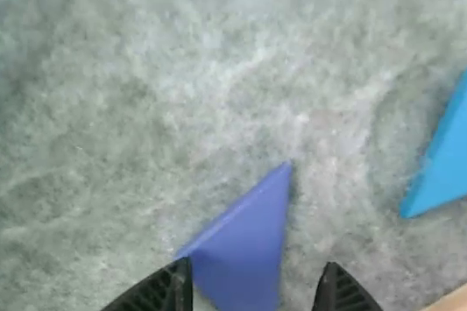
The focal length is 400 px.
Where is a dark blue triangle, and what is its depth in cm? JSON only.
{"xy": [246, 261], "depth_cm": 12.3}
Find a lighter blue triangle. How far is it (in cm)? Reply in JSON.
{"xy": [456, 151], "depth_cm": 12.0}
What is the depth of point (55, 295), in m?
0.14
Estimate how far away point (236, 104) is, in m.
0.12
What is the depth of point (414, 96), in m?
0.12
